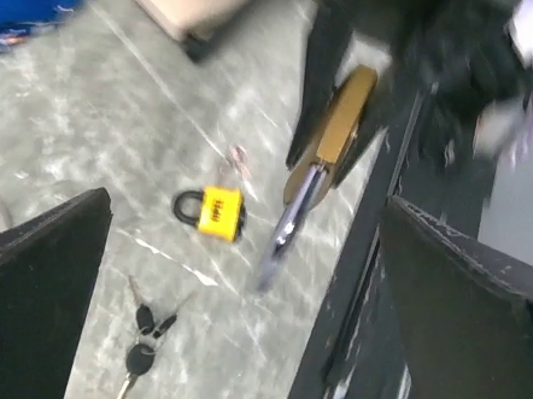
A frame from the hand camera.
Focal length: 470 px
| lateral correction for the key at (139, 361) | left |
| gripper approach distance the key at (139, 361) (centimeters) | 3 |
